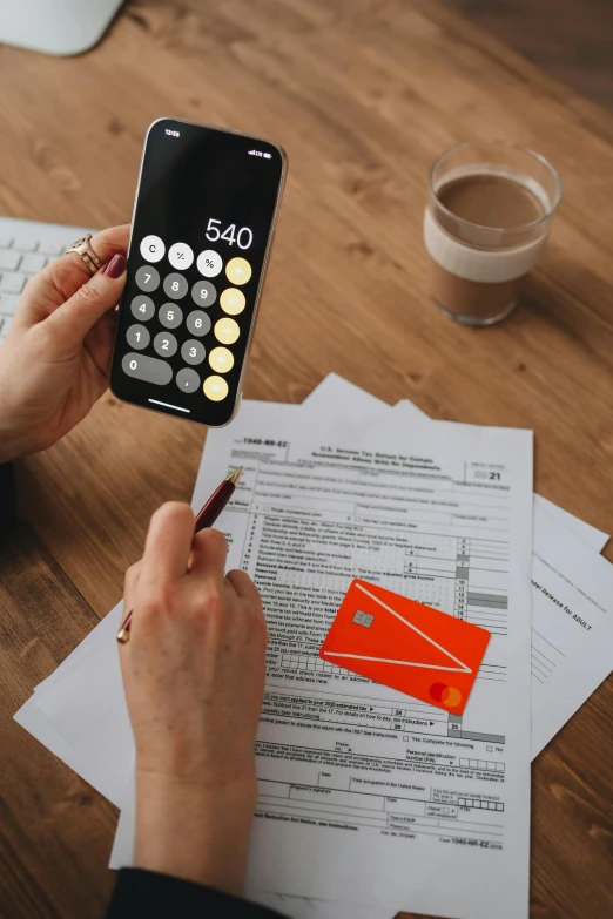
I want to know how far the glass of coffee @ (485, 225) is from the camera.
Maybe 25.7 in.
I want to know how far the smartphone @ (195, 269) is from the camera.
Maybe 24.1 in.
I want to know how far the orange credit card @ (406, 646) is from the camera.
Maybe 23.3 in.
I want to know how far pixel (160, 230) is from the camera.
Maybe 24.2 in.
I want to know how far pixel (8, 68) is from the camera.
Maybe 31.8 in.
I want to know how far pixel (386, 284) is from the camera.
Maybe 27.8 in.
